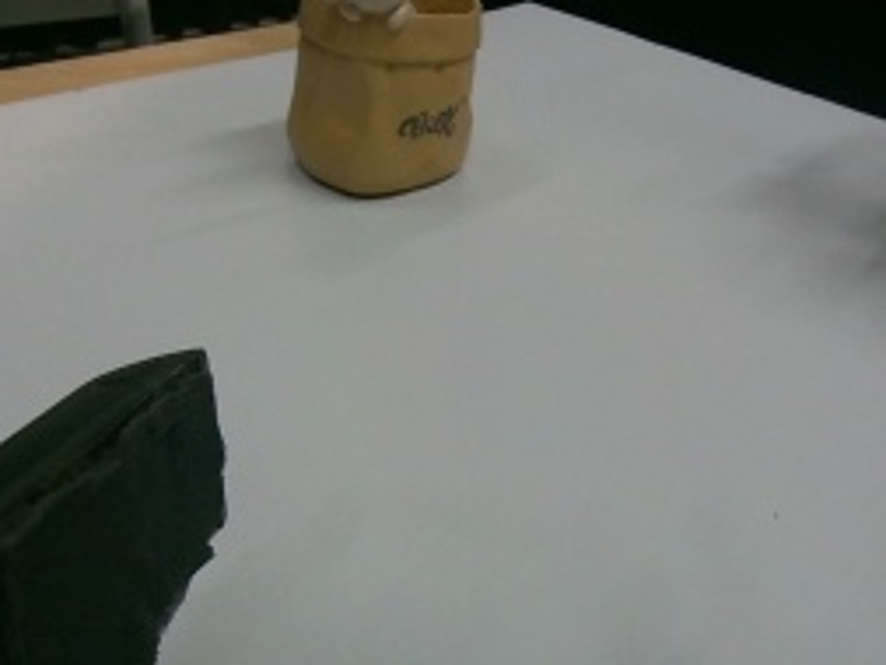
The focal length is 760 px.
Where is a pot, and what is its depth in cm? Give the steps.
Position in the image: (386, 96)
Opposite edges: (295, 78), (469, 94)
Apparent span = √((469 - 295)² + (94 - 78)²) = 175 px
Actual span ≈ 7.5 cm
Depth = focal length · actual span / apparent span = 760 · 7.5 / 175 = 32.6 cm
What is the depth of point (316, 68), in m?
0.310
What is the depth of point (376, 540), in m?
0.190
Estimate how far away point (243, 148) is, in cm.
35.5
